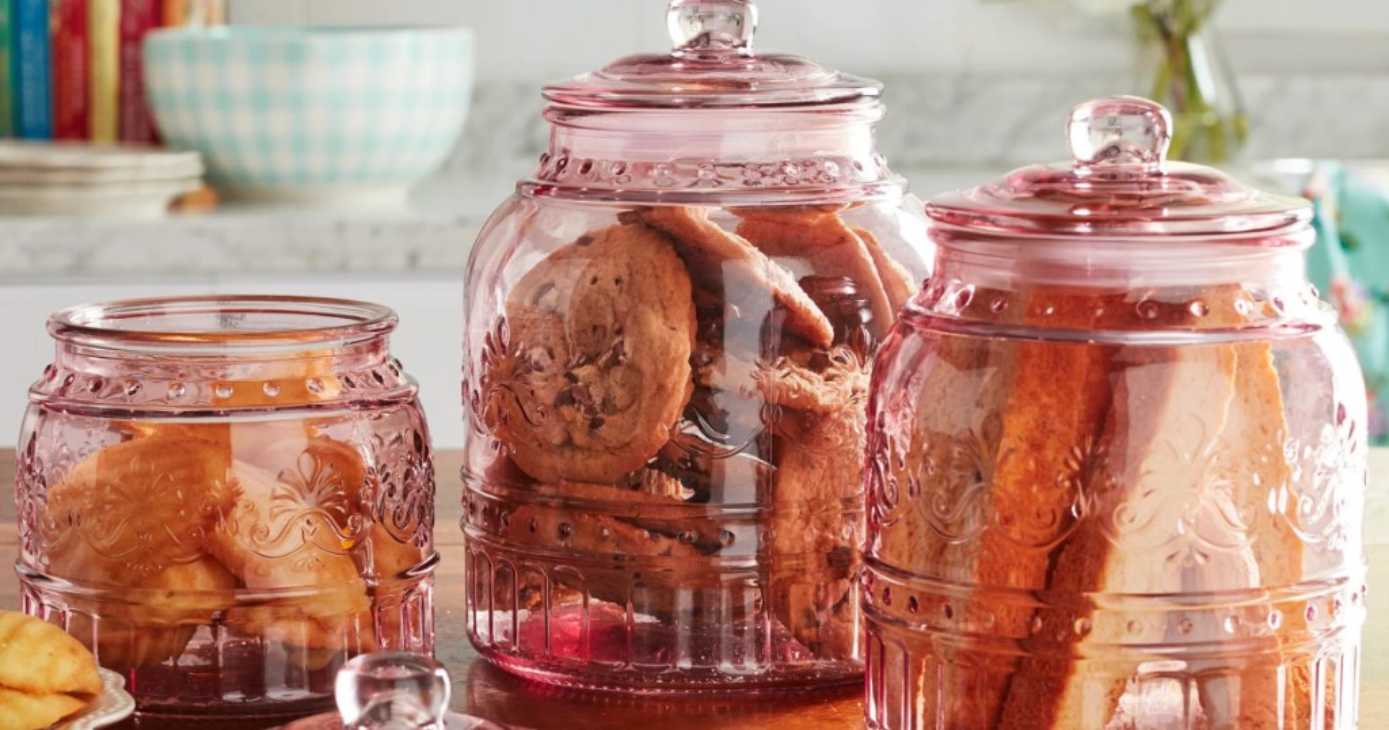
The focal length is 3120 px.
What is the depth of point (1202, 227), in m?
1.057
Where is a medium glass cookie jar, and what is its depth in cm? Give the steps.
Pixel: (1114, 459)
Opposite edges: (1103, 726), (1131, 98)
Apparent size = sqrt((1131 - 1103)**2 + (726 - 98)**2) = 629 px
Actual size ~ 21.6 cm
Depth = focal length * actual size / apparent size = 3120 * 21.6 / 629 = 107.1 cm
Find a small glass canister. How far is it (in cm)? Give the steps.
Pixel: (228, 501)
Opposite edges: (95, 304), (341, 664)
Apparent size = sqrt((341 - 95)**2 + (664 - 304)**2) = 436 px
Actual size ~ 16.3 cm
Depth = focal length * actual size / apparent size = 3120 * 16.3 / 436 = 116.6 cm
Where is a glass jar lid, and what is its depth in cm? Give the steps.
Pixel: (1118, 187)
Opposite edges: (932, 200), (1311, 208)
Apparent size = sqrt((1311 - 932)**2 + (208 - 200)**2) = 379 px
Actual size ~ 13.1 cm
Depth = focal length * actual size / apparent size = 3120 * 13.1 / 379 = 107.8 cm
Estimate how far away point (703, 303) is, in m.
1.181
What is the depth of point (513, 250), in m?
1.238
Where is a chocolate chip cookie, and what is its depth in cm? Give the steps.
Pixel: (596, 357)
Opposite edges: (558, 481), (640, 224)
Apparent size = sqrt((640 - 558)**2 + (481 - 224)**2) = 270 px
Actual size ~ 10.2 cm
Depth = focal length * actual size / apparent size = 3120 * 10.2 / 270 = 117.9 cm
